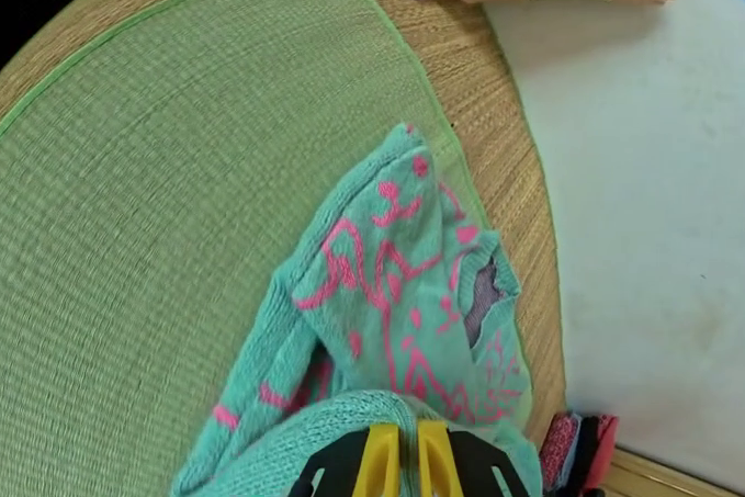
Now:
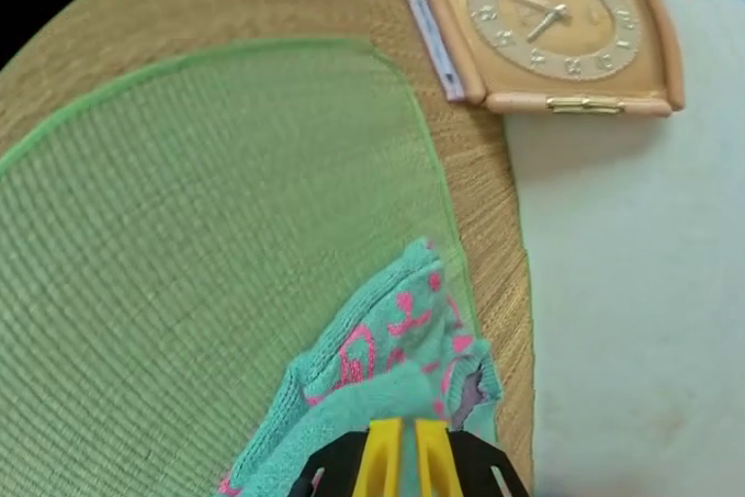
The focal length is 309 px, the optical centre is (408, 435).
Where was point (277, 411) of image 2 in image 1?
[263, 321]
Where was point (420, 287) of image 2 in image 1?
[406, 174]
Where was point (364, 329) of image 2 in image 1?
[346, 222]
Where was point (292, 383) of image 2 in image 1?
[276, 290]
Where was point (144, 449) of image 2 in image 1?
[135, 379]
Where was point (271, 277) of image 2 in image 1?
[237, 187]
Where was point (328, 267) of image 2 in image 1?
[299, 167]
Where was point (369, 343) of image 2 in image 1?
[354, 237]
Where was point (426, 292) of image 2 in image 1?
[412, 178]
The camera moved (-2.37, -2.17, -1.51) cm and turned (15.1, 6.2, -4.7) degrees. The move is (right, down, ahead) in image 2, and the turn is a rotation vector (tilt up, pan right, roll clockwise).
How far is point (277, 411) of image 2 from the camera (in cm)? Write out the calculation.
Match in image 1: (263, 321)
Lens distortion: too large to triangulate
Estimated depth ≈ 22.4 cm
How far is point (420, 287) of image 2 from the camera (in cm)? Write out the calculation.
Match in image 1: (406, 174)
Lens distortion: too large to triangulate
Estimated depth ≈ 27.5 cm
